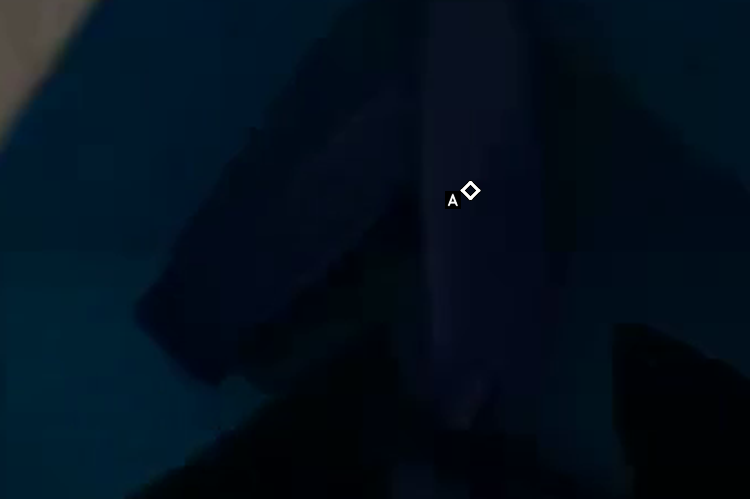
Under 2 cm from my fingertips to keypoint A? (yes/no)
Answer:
No.
